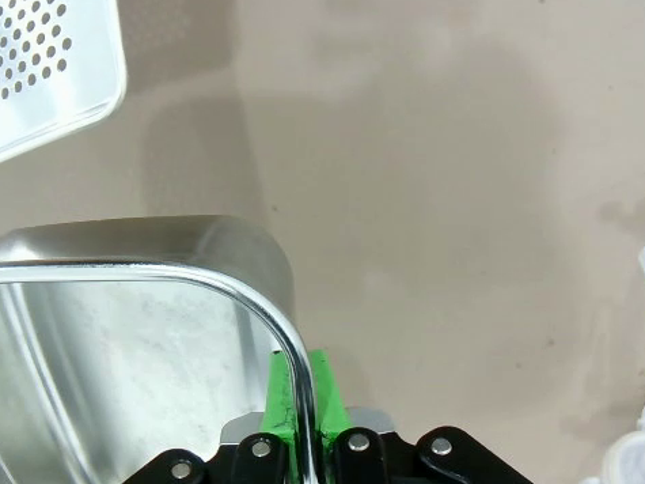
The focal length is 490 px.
Operator: Estimate depth: point [641, 291].
Robot: Approx. 10.8 inches.
Operator: I want to know how far point [7, 199] is from the camera.
Robot: Approx. 12.8 inches.
Operator: So how far away from us is point [474, 22] in this picture?
Robot: Approx. 9.6 inches.
Operator: the depth at point [25, 205]?
Robot: Approx. 12.8 inches.
